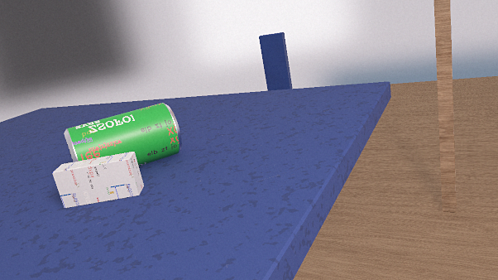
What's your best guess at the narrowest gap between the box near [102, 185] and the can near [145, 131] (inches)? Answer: 0.6
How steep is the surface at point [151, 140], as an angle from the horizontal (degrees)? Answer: 89
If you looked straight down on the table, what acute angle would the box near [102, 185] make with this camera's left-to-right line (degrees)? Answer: 1
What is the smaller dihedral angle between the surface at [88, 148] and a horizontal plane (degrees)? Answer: 68
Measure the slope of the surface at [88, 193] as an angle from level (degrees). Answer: 90
